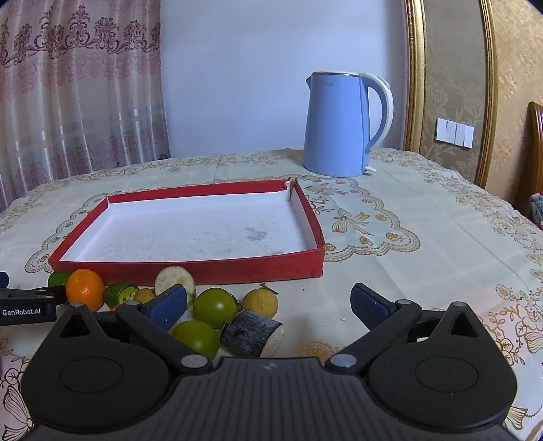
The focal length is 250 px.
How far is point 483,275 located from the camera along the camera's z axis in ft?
0.749

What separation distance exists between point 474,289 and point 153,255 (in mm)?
382

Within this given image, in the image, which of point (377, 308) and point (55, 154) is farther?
point (55, 154)

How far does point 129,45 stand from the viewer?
0.903 meters

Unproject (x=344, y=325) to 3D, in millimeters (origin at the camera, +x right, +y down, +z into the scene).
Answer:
(63, 84, 195)

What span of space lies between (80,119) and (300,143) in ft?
3.338

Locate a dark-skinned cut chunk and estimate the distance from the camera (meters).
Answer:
[251,334], 0.156 meters

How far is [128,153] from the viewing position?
115.1 centimetres

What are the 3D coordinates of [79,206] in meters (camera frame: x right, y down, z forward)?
(-0.403, -0.041, 0.431)

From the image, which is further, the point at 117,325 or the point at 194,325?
the point at 194,325

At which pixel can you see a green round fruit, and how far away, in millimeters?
(214, 304), 188 millimeters

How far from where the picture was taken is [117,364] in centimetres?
4.8

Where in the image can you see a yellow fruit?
(259, 303)

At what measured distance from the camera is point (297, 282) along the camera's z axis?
0.247 meters

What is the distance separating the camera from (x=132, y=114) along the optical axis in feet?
3.615

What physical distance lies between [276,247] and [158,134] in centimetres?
131.7

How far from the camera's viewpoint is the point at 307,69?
0.962m

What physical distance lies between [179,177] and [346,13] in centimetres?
98.5

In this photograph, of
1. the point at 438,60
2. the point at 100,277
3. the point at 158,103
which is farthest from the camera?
the point at 158,103

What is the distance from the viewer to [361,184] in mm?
489
